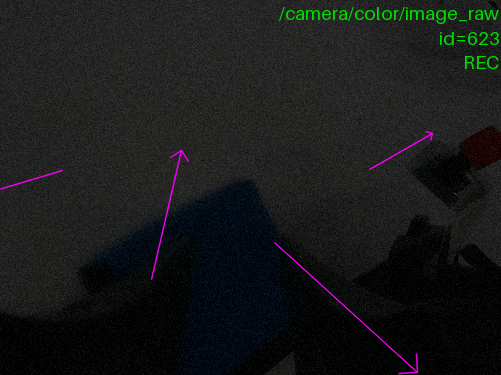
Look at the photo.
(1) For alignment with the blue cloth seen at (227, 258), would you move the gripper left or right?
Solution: left
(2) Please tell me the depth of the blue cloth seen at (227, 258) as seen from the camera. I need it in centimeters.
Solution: around 24.5cm
